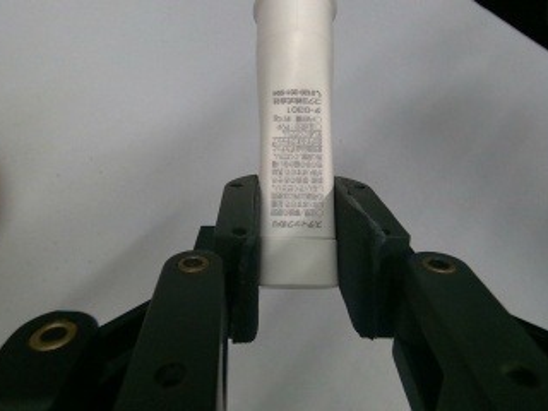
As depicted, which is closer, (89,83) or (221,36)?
(89,83)

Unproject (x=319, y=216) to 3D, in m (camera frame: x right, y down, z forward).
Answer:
(0.011, 0.003, 0.093)

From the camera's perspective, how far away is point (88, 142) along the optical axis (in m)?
0.167

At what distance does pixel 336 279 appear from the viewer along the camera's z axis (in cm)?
9.2

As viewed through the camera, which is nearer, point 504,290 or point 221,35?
point 504,290

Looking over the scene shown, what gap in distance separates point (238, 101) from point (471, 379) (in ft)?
0.572

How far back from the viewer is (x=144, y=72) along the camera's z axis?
192mm

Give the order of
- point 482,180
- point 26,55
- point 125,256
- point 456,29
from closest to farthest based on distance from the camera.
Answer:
point 125,256 < point 26,55 < point 482,180 < point 456,29

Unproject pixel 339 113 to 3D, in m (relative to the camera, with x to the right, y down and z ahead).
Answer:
(0.037, -0.052, 0.211)

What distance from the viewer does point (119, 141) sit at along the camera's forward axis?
17.1 cm

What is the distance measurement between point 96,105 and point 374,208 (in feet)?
0.491

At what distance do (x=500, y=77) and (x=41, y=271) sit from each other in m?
0.300

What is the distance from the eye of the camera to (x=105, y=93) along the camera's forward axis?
18.1 centimetres

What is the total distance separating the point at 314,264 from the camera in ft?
0.301

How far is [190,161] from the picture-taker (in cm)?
17.6

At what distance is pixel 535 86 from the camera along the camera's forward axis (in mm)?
267

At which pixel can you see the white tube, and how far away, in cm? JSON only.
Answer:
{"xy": [297, 163], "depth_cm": 9.2}

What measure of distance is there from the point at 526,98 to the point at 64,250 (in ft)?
0.974
